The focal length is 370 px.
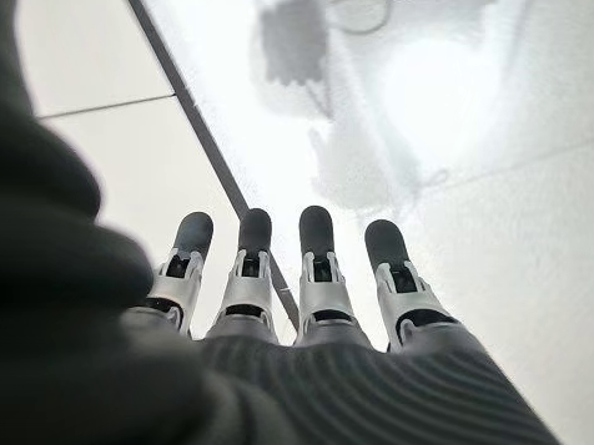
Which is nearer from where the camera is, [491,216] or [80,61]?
[80,61]

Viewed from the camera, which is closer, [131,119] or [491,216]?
[131,119]

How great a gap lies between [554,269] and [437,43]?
367mm

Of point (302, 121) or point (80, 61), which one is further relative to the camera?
point (302, 121)

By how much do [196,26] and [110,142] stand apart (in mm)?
267

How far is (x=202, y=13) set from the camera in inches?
20.97

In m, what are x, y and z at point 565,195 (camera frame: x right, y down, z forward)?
(0.355, -0.036, 0.540)

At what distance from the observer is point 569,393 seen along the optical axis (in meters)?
0.67

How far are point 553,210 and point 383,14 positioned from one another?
0.35m

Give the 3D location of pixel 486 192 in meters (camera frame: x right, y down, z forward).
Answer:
(0.263, -0.042, 0.559)

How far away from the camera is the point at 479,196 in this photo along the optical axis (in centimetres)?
56.3

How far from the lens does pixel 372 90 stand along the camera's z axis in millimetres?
533

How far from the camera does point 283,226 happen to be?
0.65 meters

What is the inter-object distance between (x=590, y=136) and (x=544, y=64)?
0.11 metres

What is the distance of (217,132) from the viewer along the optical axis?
596 mm

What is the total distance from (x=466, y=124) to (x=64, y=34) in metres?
0.49

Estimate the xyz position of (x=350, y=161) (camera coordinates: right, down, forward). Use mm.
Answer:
(79, -93, 580)

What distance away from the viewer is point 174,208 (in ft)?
1.45

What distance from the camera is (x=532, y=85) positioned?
19.47 inches

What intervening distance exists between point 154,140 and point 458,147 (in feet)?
1.33

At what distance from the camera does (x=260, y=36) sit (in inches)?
21.09
